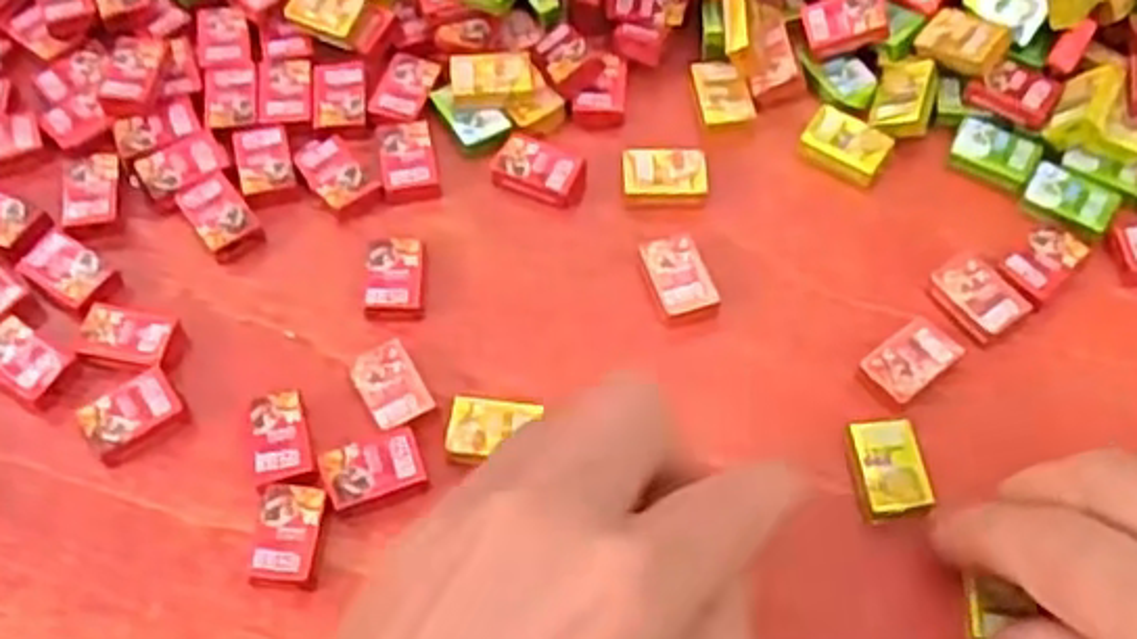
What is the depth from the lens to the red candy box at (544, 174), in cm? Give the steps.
Edges: (494, 154), (584, 186)
Real size parallel to the image plane ≈ 2.9 cm
Apparent size = √((584 − 494)² + (186 − 154)²) = 96 px
Focal length ≈ 1190 px
Depth = focal length × real size / apparent size = 1190 × 2.9 / 96 = 35.9 cm
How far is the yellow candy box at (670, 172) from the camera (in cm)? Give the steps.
Edges: (621, 174), (708, 174)
Real size parallel to the image plane ≈ 2.6 cm
Apparent size = 708 − 621 = 87 px
Depth = focal length × real size / apparent size = 1190 × 2.6 / 87 = 35.6 cm
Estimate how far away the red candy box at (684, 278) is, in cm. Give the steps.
Edges: (659, 238), (698, 318)
Real size parallel to the image plane ≈ 2.6 cm
Apparent size = √((698 − 659)² + (318 − 238)²) = 89 px
Depth = focal length × real size / apparent size = 1190 × 2.6 / 89 = 34.8 cm
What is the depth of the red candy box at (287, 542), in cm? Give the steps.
Edges: (295, 484), (280, 583)
Real size parallel to the image plane ≈ 2.6 cm
Apparent size = √((295 − 280)² + (583 − 484)²) = 100 px
Depth = focal length × real size / apparent size = 1190 × 2.6 / 100 = 30.9 cm
